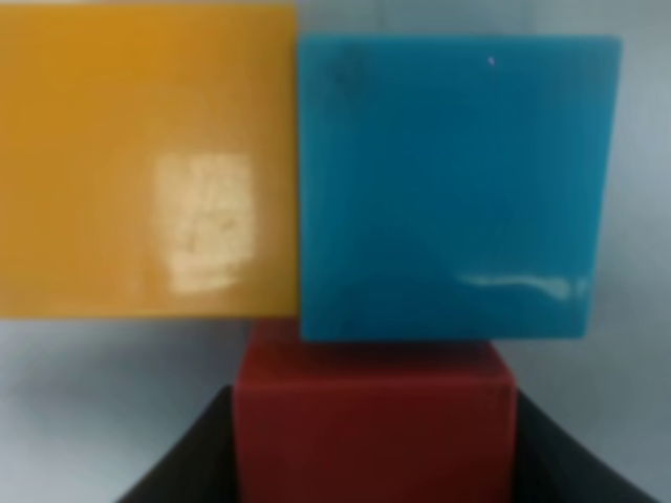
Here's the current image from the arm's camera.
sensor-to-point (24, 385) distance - 129 mm.
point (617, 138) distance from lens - 118 mm.
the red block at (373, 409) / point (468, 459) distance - 17 mm.
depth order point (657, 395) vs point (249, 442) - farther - Point (657, 395).
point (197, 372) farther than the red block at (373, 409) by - 32 mm.
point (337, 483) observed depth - 99 mm.
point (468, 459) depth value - 99 mm.
